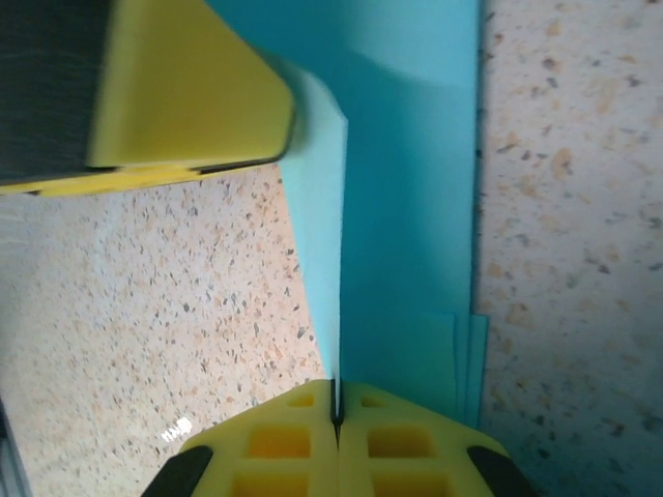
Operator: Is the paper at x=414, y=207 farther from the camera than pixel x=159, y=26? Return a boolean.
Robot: true
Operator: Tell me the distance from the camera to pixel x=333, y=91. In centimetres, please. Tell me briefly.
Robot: Roughly 10.7cm from the viewpoint.
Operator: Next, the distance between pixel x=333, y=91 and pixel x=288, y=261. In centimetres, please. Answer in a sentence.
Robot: The distance is about 4.9cm.
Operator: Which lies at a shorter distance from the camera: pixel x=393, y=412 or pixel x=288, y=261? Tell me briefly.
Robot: Should be pixel x=393, y=412.
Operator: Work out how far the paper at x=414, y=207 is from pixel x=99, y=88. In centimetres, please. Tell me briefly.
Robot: Somewhere around 6.4cm.
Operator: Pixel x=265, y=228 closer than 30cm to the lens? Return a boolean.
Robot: true
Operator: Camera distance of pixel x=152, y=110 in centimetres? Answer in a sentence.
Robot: I'd say 6.8cm.
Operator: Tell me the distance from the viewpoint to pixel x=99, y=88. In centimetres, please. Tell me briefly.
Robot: Around 6.4cm.
